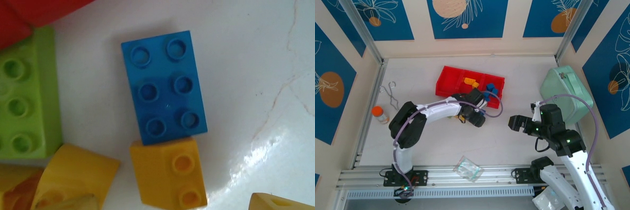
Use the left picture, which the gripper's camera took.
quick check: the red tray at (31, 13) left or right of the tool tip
Left, that's it.
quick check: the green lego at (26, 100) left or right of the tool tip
Left, that's it.
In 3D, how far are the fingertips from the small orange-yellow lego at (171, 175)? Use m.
My estimate: 0.014 meters.
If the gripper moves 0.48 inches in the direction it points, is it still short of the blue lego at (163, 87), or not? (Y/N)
Y
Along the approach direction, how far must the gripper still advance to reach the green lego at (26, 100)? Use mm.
Roughly 17 millimeters ahead of the tips.
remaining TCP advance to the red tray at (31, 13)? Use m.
0.017 meters or so.
